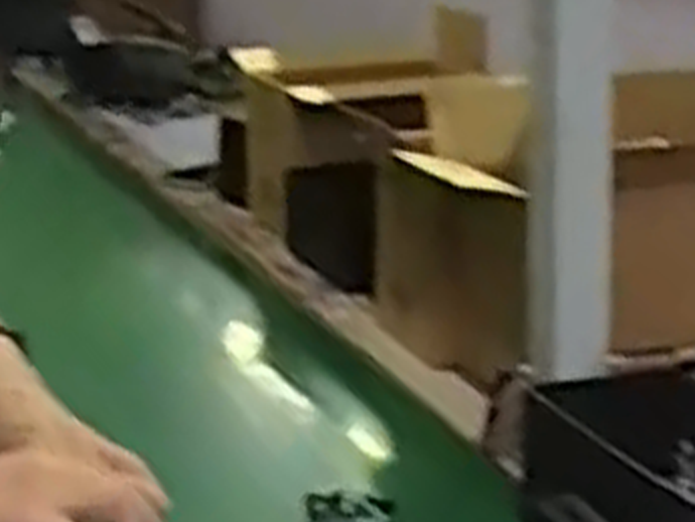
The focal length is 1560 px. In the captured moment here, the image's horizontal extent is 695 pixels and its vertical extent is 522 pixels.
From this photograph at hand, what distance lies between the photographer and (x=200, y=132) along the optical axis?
2.060 metres

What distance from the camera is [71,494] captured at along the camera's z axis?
0.822 m

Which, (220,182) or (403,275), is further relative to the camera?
(220,182)

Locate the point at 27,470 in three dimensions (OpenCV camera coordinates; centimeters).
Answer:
(-16.6, 10.9, 81.0)

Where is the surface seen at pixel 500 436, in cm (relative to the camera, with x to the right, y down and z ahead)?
(9.7, 11.1, 100.9)

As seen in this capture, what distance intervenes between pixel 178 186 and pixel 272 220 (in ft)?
0.926

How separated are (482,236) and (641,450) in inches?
8.85

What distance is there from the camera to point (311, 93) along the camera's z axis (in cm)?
143.2

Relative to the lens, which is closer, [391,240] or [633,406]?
[633,406]

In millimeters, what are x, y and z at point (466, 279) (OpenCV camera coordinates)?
(87, 13, 1159)

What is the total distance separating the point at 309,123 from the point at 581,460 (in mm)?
686

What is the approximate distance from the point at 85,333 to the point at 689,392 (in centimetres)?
106.0

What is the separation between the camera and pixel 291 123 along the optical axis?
152.2 cm

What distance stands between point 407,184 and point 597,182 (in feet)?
0.885

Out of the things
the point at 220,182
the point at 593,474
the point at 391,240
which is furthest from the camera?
the point at 220,182

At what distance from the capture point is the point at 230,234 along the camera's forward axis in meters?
1.699

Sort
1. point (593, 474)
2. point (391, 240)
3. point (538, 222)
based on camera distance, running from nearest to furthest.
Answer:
1. point (593, 474)
2. point (538, 222)
3. point (391, 240)

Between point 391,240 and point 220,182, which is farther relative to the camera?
point 220,182

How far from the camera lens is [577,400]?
3.131 ft

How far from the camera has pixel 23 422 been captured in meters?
1.008

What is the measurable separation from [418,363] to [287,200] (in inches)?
13.01

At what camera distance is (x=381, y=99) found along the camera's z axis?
1.400 meters

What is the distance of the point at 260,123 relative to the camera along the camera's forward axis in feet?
5.090
